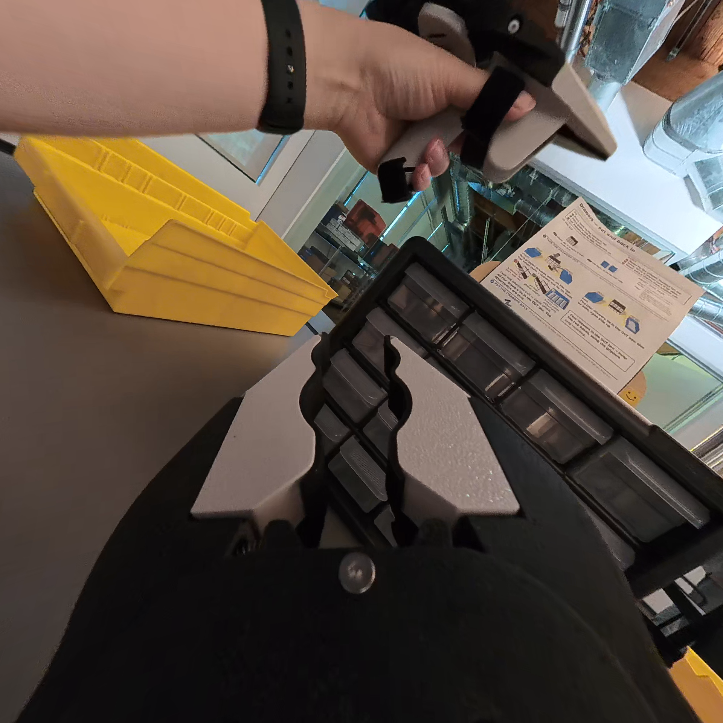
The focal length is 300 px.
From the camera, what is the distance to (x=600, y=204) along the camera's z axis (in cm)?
239.1

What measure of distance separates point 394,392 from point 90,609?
8.5cm

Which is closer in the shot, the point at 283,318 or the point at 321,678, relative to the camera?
the point at 321,678

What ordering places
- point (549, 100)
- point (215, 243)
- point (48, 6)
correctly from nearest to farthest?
point (48, 6), point (549, 100), point (215, 243)

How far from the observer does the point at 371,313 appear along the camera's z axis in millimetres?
247

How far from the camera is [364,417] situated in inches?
10.07

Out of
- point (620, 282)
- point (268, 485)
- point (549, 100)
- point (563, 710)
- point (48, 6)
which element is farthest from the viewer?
point (620, 282)

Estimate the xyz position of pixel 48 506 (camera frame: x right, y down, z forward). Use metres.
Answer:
(-0.141, 0.065, 0.137)

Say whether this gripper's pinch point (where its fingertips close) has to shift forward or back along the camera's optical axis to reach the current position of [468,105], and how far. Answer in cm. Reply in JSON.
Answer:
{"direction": "forward", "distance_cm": 4.4}

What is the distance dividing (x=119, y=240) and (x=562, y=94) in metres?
0.44

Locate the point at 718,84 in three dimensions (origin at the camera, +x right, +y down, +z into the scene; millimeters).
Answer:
(2012, -1562, 1709)

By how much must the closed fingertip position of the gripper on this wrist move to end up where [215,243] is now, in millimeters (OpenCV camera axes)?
(-127, -90, 114)

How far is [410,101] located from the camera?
195 millimetres

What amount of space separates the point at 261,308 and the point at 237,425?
330mm

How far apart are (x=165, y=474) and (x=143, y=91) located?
166 millimetres

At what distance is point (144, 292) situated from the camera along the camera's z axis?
0.26m

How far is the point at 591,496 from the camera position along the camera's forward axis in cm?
19.6

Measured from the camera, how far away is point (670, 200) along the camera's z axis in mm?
2206

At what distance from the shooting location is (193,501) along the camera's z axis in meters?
0.07

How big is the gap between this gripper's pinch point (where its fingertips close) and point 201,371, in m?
0.20

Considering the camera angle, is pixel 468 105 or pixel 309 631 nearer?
pixel 309 631

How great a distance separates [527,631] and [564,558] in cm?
1.8

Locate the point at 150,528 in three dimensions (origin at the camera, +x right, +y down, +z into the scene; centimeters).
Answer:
(-4.2, 3.3, 6.0)

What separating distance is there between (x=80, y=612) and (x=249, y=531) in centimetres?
2.7

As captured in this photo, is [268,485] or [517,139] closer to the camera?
[268,485]

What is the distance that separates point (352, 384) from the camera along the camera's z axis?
0.25 metres

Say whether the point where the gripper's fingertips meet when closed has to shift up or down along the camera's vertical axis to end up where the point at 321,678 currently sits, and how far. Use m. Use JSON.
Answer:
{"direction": "down", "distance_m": 0.055}
